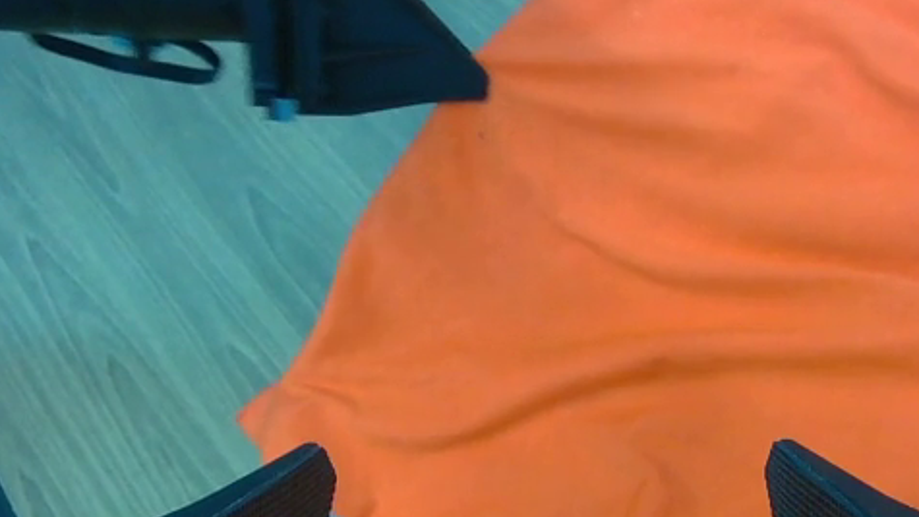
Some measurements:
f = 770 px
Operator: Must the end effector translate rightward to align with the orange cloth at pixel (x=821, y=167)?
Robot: Yes.
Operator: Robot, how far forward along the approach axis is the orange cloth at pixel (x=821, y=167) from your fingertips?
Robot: 21.1cm.
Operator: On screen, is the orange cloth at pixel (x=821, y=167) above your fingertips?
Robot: Yes.
